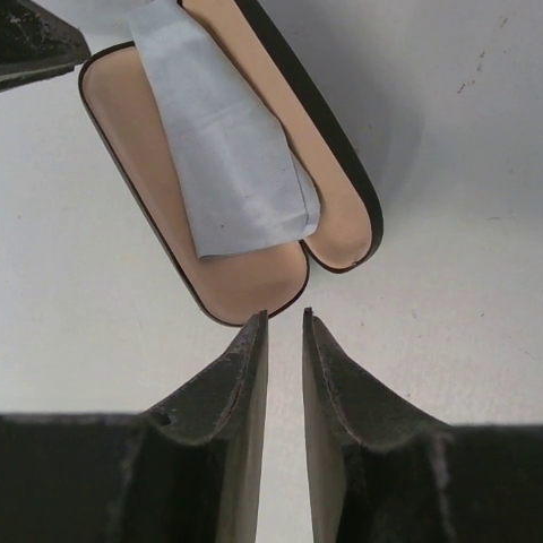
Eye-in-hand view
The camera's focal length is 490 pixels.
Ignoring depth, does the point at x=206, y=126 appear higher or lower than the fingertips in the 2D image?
higher

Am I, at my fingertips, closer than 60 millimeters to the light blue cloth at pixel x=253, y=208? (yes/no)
no

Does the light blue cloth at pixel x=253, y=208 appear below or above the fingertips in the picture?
above

